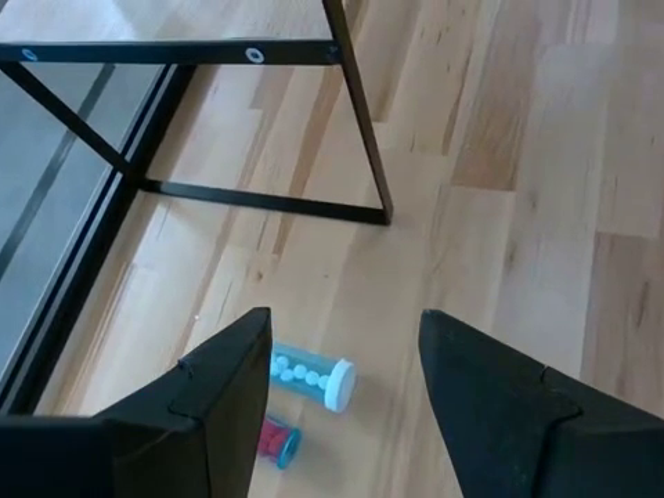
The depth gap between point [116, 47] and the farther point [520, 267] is 58 millimeters.
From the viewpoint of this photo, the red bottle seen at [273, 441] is 237 millimeters away.
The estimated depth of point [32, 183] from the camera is 1575 millimeters.
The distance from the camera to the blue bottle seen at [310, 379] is 232 millimeters.
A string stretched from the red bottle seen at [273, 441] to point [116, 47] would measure 206 millimeters.
